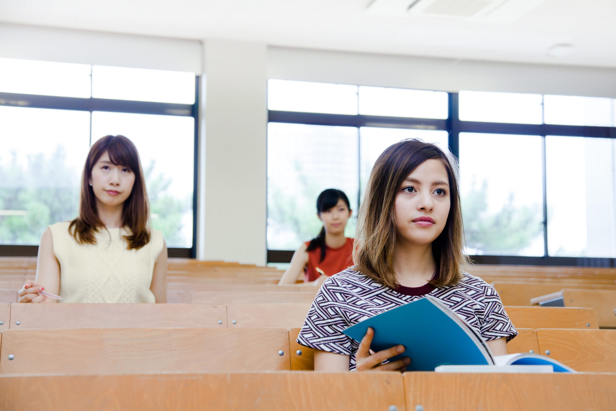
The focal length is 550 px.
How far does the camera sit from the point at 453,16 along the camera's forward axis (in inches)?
220

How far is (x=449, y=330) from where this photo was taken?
93 centimetres

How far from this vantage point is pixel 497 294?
4.44 feet

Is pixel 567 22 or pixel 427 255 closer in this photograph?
pixel 427 255

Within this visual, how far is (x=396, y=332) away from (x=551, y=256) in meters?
7.23

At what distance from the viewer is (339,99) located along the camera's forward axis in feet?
23.4

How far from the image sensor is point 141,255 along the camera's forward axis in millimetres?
1988

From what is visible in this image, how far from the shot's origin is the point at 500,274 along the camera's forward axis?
5.04 metres

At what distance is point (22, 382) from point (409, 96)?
7038mm

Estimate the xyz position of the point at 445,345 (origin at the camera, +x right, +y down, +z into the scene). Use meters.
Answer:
(0.25, 0.25, 0.98)

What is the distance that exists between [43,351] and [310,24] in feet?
17.7

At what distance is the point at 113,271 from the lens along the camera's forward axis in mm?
1948

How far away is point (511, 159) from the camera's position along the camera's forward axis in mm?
7574

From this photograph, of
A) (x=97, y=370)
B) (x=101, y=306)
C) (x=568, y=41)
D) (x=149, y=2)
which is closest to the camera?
(x=97, y=370)

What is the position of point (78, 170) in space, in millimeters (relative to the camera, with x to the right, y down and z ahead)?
(-2694, -404, 6441)

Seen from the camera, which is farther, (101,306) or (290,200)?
(290,200)

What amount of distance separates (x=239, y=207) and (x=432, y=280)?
5.29 meters

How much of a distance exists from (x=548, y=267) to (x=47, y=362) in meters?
6.38

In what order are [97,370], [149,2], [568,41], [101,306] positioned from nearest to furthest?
[97,370] < [101,306] < [149,2] < [568,41]

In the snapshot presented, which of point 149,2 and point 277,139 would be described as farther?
point 277,139

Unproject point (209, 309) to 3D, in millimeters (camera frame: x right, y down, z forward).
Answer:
(-330, 348, 1847)

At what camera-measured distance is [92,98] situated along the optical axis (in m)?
6.47

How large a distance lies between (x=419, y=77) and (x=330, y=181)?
1.82m
